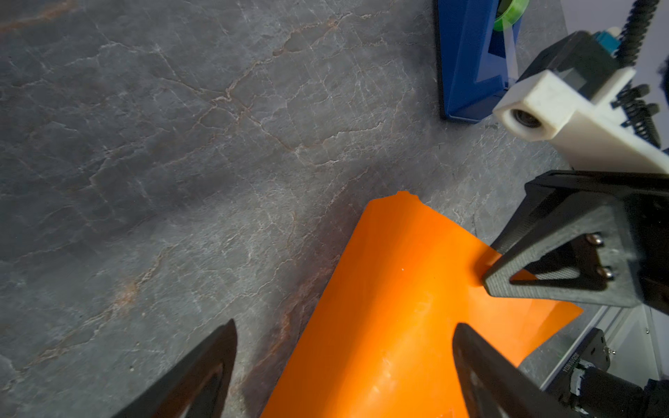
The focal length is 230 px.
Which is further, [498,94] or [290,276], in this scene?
[498,94]

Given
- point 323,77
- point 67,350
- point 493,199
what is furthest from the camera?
point 493,199

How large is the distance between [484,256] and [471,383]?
0.325ft

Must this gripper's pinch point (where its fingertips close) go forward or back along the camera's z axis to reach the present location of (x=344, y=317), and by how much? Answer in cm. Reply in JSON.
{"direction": "forward", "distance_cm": 8.3}

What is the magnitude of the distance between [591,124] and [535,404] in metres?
0.140

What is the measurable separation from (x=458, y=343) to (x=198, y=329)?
177mm

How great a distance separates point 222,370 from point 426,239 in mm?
133

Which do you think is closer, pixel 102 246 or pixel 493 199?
pixel 102 246

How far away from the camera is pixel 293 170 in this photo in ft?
0.686

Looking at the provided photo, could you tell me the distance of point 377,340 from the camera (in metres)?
0.154

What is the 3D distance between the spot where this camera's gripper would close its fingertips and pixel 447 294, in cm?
10.0

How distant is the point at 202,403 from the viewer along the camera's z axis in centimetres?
6.8

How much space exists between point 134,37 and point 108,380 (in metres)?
0.220

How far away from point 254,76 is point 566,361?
0.568m

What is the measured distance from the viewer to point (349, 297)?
18.4 cm

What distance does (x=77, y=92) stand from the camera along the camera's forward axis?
15.5 cm

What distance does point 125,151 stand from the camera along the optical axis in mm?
163

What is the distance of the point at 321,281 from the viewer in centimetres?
21.6

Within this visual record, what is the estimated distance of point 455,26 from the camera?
0.847ft

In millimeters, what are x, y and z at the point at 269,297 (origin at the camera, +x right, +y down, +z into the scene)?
(-58, 72, 197)

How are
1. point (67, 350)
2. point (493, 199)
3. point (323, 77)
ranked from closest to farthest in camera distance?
point (67, 350)
point (323, 77)
point (493, 199)

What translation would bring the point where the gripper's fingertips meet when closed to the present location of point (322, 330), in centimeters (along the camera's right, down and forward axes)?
(-1.2, 4.2, 9.5)

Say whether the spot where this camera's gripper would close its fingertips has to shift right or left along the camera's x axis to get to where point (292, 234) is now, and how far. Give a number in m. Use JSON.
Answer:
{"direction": "left", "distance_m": 0.040}

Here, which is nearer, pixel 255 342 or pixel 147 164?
pixel 147 164

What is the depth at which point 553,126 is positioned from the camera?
132 millimetres

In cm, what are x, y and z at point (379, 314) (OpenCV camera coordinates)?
(2.7, 6.8, 15.8)

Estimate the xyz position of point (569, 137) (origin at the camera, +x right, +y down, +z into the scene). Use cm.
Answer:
(14.0, -3.9, 14.3)
